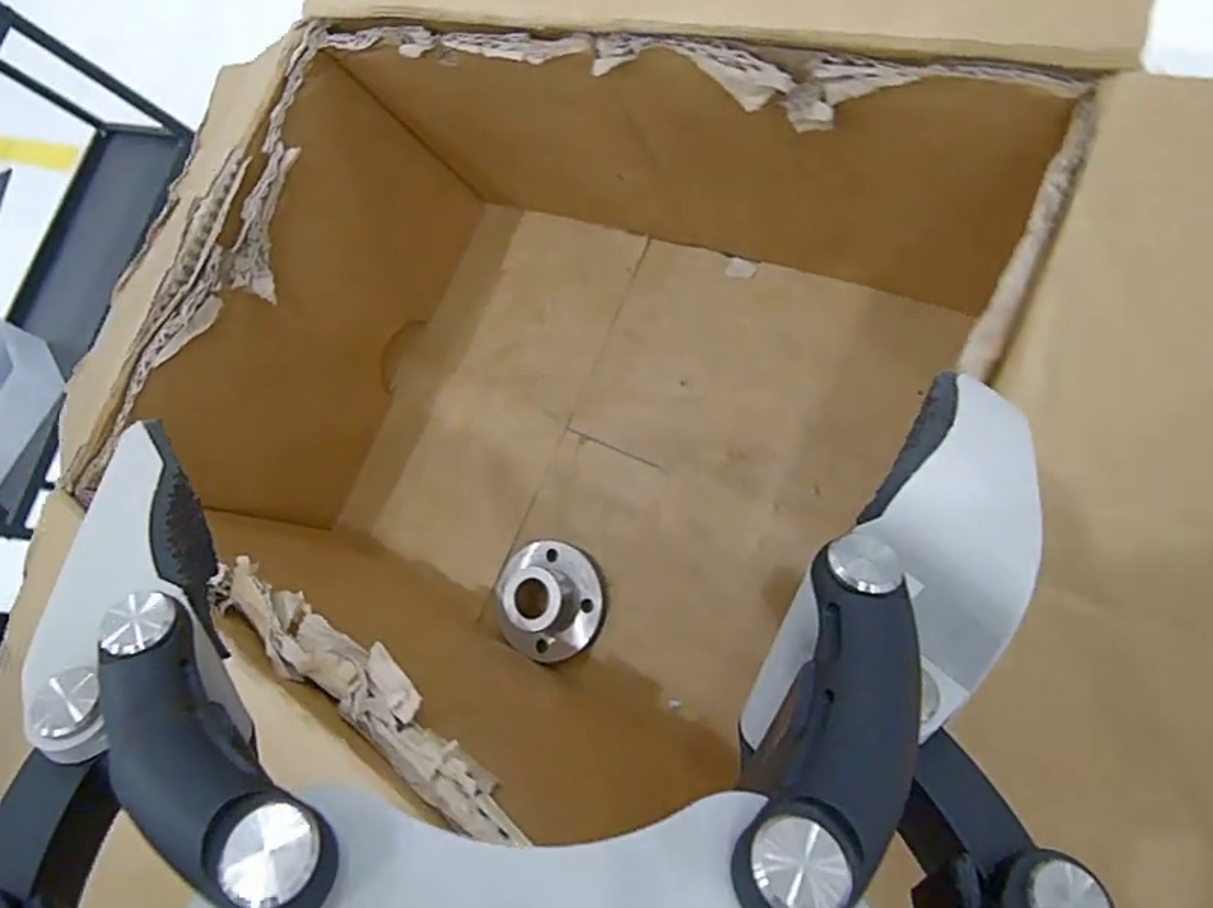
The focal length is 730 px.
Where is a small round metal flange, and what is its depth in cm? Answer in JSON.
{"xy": [550, 603], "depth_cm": 33.2}
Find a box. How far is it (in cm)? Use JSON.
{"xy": [694, 195], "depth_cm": 30.7}
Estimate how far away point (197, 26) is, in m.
2.122
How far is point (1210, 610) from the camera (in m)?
0.126
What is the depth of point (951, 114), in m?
0.188
